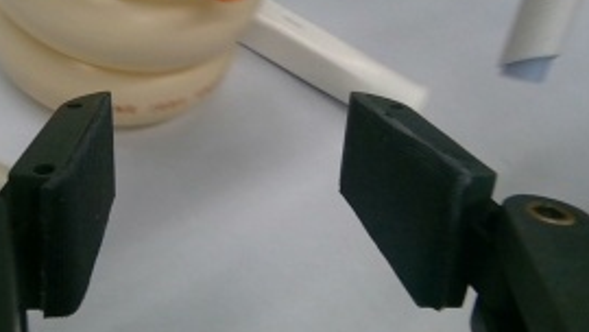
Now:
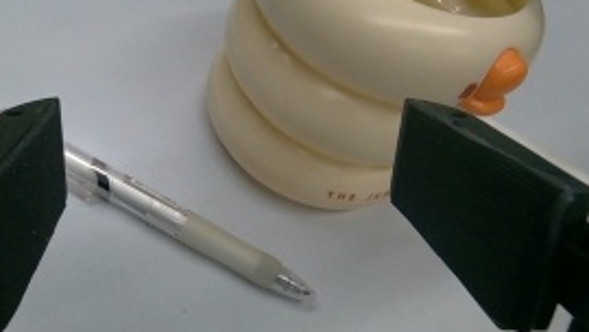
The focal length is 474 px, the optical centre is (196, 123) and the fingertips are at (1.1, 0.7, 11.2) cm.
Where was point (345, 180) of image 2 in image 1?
[124, 91]
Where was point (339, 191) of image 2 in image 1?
[121, 104]
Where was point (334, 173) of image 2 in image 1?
[121, 86]
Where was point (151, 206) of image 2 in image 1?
out of view
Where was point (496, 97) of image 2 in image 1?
out of view
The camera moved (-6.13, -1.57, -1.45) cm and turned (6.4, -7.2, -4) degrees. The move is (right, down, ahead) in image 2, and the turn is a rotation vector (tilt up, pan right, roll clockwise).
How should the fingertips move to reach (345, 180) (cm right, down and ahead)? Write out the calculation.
Match in image 1: (124, 91)
Lens distortion: small
With the camera's turn undone = (124, 91) rotated by (-6.4, 7.2, 4) degrees = (185, 141)
Parallax in x = 185 - 345 = -160 px
Pixels from centre = 185 - 196 = -11 px
Depth = (focal length * move right - pixels from centre * move ahead) / parallax = (474 * (-6.13) - (-11) * (-1.45)) / (-160) = (-2905.62 - 15.95) / (-160) = -2921.57 / (-160) = 18.3 cm
Right of the camera = (x - centre x) * depth / focal length = (345 - 196) * 18.3 / 474 = 5.8 cm
Down from the camera = (y - centre y) * depth / focal length = (180 - 123) * 18.3 / 474 = 2.2 cm
Offset = (right, down, depth) - fingertips = (5.8, 2.2, 18.3) - (1.1, 0.7, 11.2) = (4.7, 1.5, 7.1) cm
Between the fingers? no
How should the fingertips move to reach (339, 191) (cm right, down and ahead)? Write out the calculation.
Match in image 1: (121, 104)
Lens distortion: small
With the camera's turn undone = (121, 104) rotated by (-6.4, 7.2, 4) degrees = (181, 154)
Parallax in x = 181 - 339 = -158 px
Pixels from centre = 181 - 196 = -15 px
Depth = (focal length * move right - pixels from centre * move ahead) / parallax = (474 * (-6.13) - (-15) * (-1.45)) / (-158) = (-2905.62 - 21.75) / (-158) = -2927.37 / (-158) = 18.5 cm
Right of the camera = (x - centre x) * depth / focal length = (339 - 196) * 18.5 / 474 = 5.6 cm
Down from the camera = (y - centre y) * depth / focal length = (191 - 123) * 18.5 / 474 = 2.7 cm
Offset = (right, down, depth) - fingertips = (5.6, 2.7, 18.5) - (1.1, 0.7, 11.2) = (4.5, 2.0, 7.3) cm
Between the fingers? no
